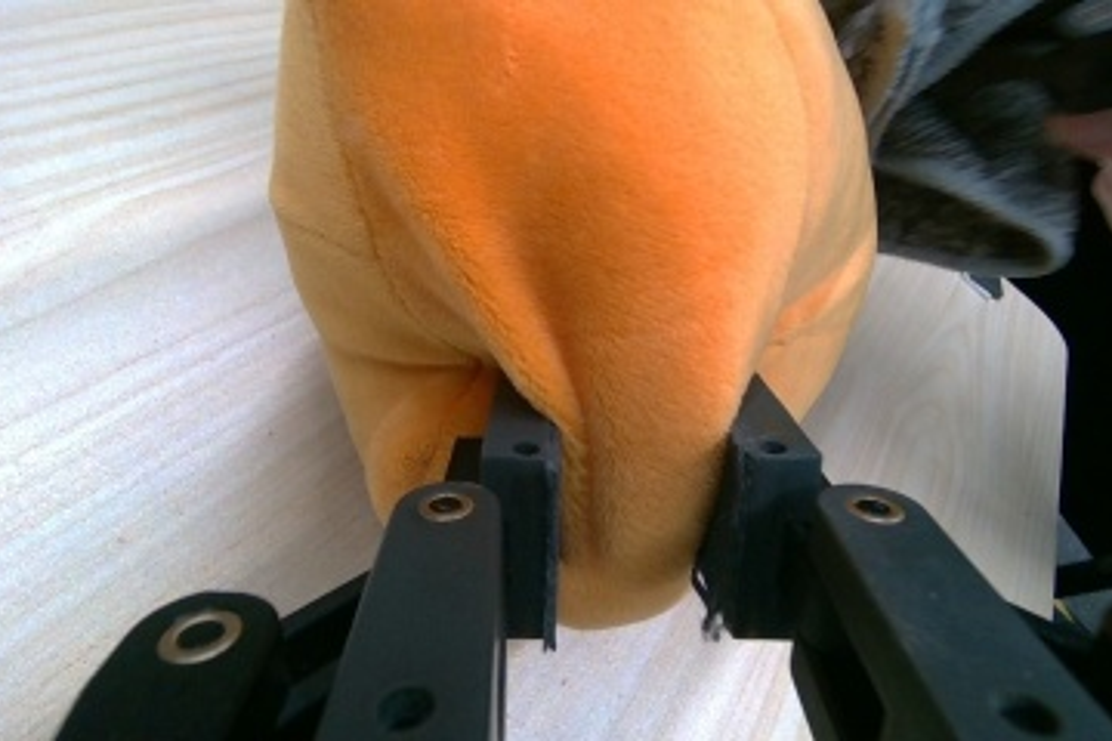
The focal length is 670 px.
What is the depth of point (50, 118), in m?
0.16
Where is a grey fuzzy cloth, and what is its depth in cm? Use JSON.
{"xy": [974, 177], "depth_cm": 15.3}
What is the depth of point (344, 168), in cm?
7.7
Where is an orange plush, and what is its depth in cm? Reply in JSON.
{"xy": [572, 177], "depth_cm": 7.1}
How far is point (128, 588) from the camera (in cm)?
11.6
